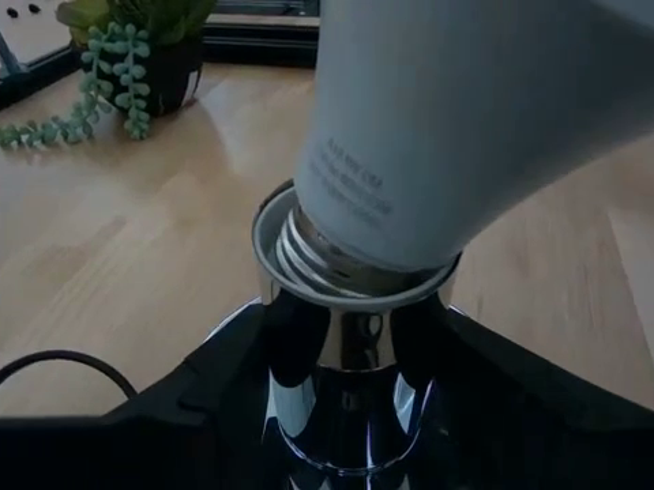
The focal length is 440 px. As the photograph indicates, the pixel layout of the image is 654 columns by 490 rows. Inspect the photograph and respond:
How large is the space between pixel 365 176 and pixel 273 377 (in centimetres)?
5.6

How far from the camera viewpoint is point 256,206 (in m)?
0.255

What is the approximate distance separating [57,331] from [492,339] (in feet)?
0.596

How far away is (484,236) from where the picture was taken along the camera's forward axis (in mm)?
231

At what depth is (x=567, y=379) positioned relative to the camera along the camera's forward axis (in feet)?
0.228

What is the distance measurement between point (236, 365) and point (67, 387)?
13.0cm

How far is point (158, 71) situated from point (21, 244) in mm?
154

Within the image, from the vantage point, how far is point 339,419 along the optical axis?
0.097 m

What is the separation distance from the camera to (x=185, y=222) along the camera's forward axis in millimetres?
245

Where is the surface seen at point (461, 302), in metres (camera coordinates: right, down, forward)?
(0.058, 0.025, 0.195)

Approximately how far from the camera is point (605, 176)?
0.274 metres

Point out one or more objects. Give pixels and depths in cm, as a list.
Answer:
- shiny metal socket [341,396]: 9.3 cm
- lightbulb [470,124]: 5.1 cm

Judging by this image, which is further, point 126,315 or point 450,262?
point 126,315

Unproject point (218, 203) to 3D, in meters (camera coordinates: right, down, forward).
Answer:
(-0.064, -0.024, 0.258)

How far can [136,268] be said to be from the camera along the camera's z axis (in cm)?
21.7

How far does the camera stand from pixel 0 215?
25.5 centimetres
